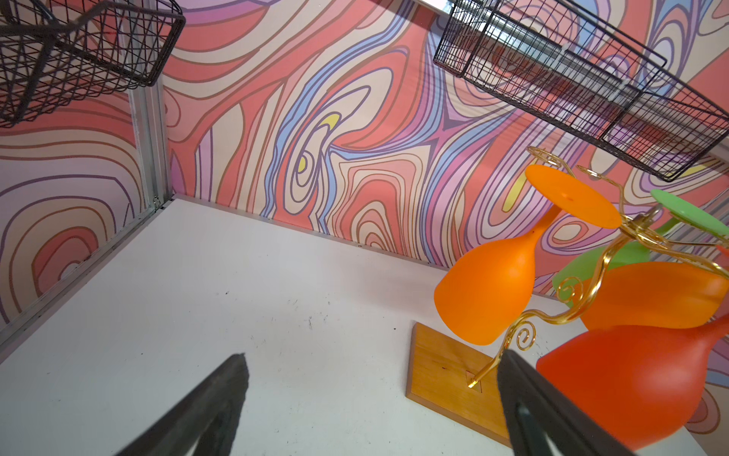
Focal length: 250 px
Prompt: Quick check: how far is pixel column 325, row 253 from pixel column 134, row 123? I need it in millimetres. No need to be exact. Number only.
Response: 399

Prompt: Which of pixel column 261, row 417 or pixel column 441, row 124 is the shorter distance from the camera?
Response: pixel column 261, row 417

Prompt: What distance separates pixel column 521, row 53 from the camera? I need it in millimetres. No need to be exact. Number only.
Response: 406

